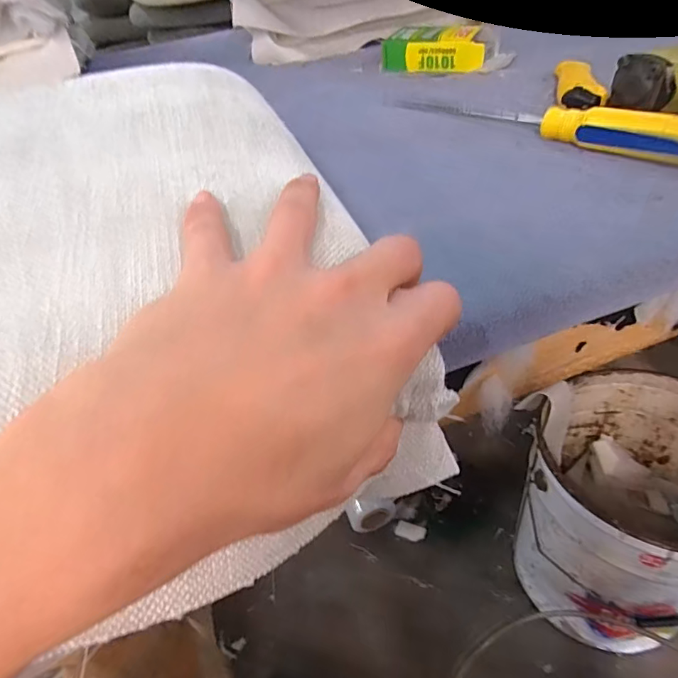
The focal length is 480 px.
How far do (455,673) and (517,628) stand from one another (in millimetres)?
123

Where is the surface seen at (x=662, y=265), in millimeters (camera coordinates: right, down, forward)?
(180, -41, 267)

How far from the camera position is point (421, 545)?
35.80 inches

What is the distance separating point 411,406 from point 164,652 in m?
0.517

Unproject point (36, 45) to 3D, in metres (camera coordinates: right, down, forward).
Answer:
(-0.369, -0.358, 0.585)

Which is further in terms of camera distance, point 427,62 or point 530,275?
point 427,62

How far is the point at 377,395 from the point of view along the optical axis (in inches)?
5.70

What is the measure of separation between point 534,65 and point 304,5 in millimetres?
326

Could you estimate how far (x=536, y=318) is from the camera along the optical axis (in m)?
0.253

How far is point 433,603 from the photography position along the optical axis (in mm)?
849

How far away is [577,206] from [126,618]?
32.3cm

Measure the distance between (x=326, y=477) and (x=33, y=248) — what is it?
0.546ft

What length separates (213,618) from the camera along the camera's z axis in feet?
2.699

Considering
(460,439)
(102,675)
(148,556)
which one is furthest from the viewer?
(460,439)

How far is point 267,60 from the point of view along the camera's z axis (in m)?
0.704

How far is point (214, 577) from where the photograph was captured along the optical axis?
162 mm

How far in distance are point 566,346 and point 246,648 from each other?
2.540 ft

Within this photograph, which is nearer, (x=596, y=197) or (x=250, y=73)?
(x=596, y=197)

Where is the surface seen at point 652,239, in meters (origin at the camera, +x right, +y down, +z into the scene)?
(0.184, -0.058, 0.280)

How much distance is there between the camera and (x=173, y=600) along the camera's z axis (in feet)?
0.510

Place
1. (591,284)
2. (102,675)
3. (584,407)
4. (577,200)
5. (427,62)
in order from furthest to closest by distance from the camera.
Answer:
(584,407) → (427,62) → (102,675) → (577,200) → (591,284)

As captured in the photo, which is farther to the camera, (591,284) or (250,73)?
(250,73)

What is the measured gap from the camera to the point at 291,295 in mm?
150
